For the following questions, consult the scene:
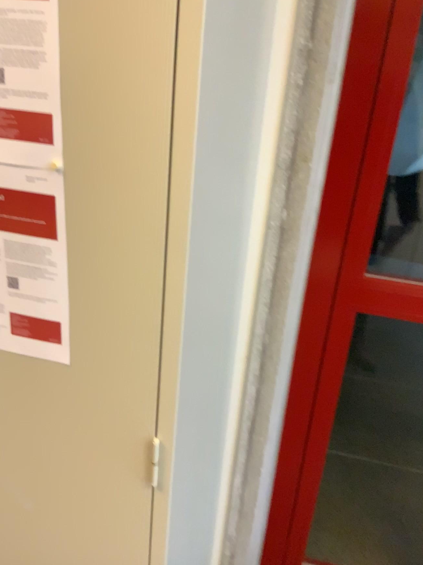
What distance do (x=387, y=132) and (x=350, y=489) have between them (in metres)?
1.57

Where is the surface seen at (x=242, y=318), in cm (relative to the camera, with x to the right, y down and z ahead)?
(8, 9, 127)

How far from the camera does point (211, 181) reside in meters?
0.77

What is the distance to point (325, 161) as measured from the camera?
1.17 m

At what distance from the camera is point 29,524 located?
3.23 feet

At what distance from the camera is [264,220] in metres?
1.20

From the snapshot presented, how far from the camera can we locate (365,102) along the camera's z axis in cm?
112

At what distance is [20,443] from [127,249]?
1.43 feet

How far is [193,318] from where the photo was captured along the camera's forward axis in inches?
31.5

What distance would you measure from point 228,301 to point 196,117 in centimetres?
41

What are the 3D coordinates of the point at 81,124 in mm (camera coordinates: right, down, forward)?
(-165, -200, 667)

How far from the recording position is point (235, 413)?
4.48 ft

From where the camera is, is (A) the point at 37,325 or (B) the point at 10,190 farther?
(A) the point at 37,325

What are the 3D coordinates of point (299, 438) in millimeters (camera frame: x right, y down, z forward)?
(241, 428, 1440)

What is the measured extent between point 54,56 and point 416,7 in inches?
29.5

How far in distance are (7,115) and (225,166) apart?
0.31m

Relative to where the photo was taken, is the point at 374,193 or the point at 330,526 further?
the point at 330,526

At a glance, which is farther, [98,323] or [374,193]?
[374,193]

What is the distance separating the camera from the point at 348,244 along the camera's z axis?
1.23 m

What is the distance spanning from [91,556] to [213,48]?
2.90ft

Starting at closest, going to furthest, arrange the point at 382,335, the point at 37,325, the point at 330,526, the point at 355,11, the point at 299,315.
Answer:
the point at 37,325 → the point at 355,11 → the point at 299,315 → the point at 330,526 → the point at 382,335

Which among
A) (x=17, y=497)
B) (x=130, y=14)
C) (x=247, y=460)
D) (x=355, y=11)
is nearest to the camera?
(x=130, y=14)

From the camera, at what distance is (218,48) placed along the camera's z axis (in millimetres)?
648
